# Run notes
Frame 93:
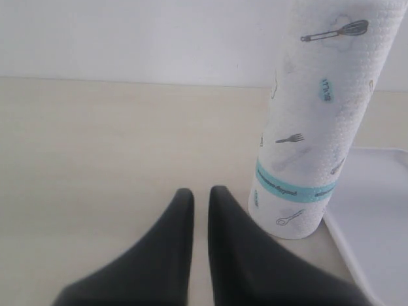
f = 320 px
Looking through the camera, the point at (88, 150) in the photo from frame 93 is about 455 millimeters away.
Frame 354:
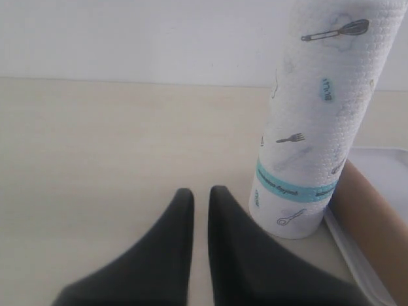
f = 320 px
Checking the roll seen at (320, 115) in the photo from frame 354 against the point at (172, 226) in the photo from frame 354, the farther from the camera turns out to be the roll seen at (320, 115) in the photo from frame 354.
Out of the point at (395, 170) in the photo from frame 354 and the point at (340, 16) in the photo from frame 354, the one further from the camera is the point at (395, 170) in the photo from frame 354.
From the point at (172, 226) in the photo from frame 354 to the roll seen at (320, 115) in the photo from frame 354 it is 206 millimeters.
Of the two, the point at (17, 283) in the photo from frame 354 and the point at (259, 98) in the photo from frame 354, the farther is the point at (259, 98) in the photo from frame 354.
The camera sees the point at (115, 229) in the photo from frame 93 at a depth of 342 millimeters.
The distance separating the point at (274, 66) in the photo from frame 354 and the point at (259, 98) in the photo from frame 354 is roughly 81 millimeters.
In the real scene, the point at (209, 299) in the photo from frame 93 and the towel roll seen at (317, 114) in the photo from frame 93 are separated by 182 millimeters, point to point.
